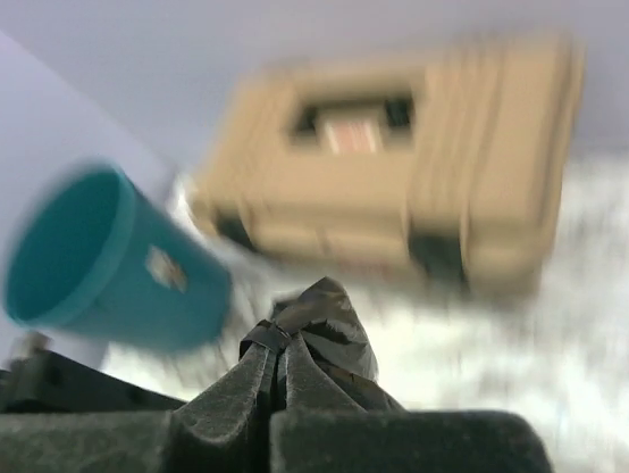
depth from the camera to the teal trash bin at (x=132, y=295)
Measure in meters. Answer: 0.567 m
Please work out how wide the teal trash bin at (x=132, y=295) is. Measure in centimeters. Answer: 20.5 cm
